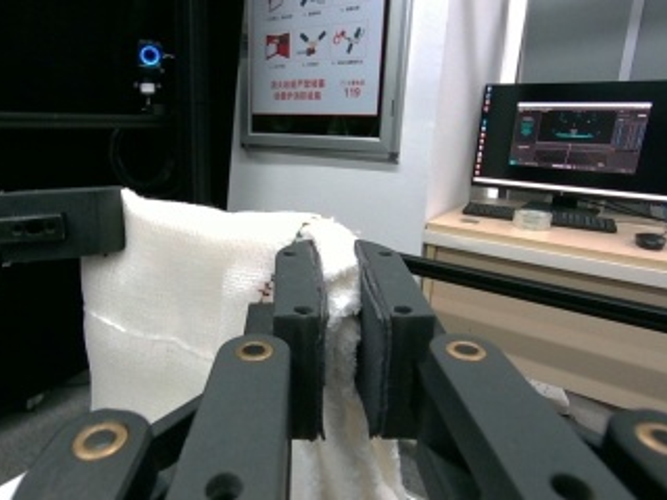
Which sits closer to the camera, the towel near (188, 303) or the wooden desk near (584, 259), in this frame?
The towel is the nearer one.
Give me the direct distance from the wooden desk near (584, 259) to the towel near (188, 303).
Best guess: 1.2 metres.
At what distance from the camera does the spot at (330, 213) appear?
Its depth is about 1.6 metres.
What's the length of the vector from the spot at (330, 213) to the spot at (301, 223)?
They're about 1.4 metres apart.
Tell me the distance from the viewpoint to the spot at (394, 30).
Its depth is about 1.3 metres.
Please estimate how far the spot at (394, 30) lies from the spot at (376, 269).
About 1.4 metres apart.
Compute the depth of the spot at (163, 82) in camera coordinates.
1.4 metres.
